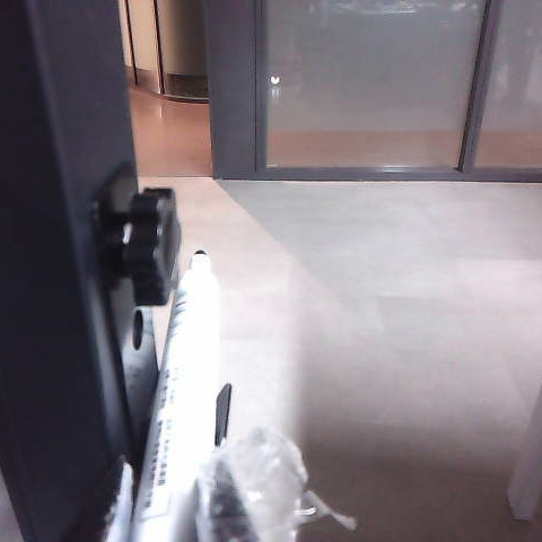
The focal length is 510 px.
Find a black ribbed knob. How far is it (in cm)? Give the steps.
Position in the image: (150, 248)
Edges: (144, 304), (158, 188)
Span in pixels = sqrt((158 - 144)**2 + (304 - 188)**2) = 117 px
True span ~ 2.3 cm
Depth = focal length * true span / span in pixels = 510 * 2.3 / 117 = 10.0 cm
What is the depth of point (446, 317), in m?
1.62
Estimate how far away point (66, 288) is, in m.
0.09
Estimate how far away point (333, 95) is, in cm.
260.0
